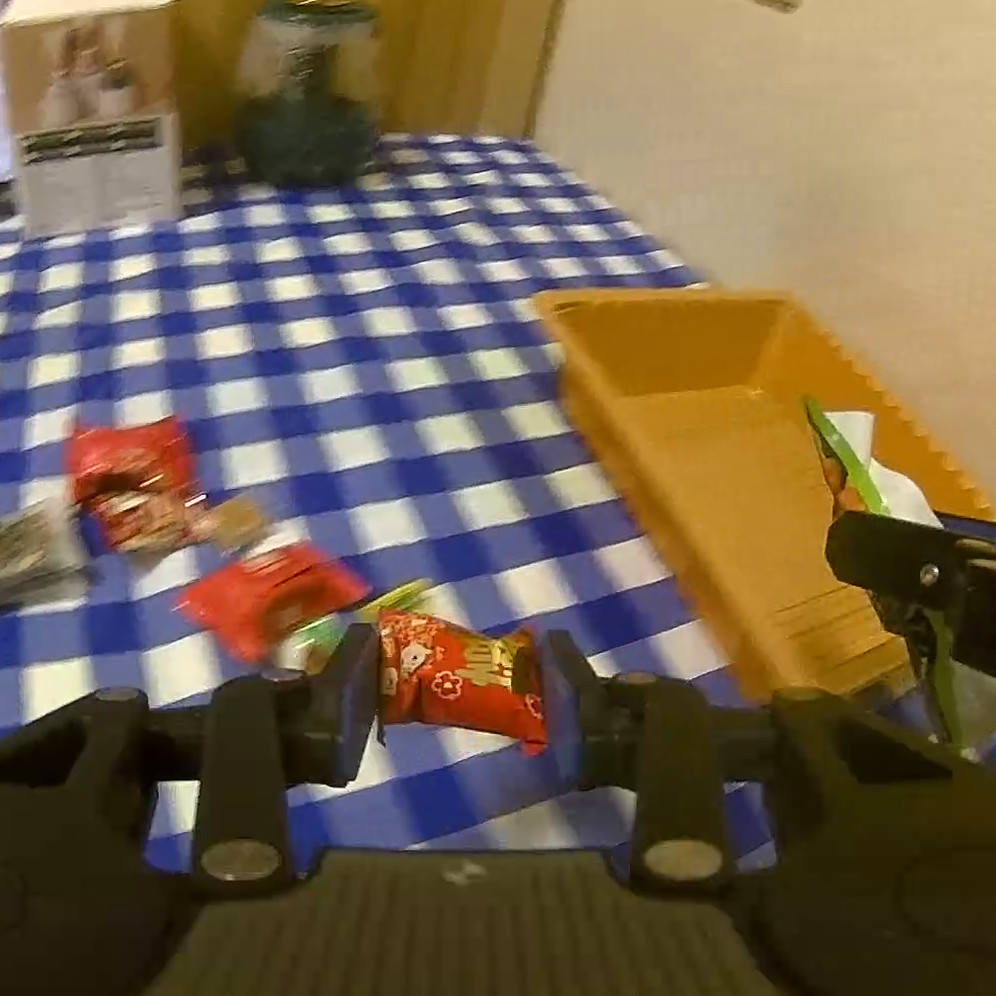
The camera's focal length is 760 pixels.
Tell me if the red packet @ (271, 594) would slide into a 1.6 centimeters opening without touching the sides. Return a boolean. false
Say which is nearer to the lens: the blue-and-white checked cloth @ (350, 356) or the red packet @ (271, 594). the red packet
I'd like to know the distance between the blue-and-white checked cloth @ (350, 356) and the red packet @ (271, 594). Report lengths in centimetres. around 20.4 centimeters
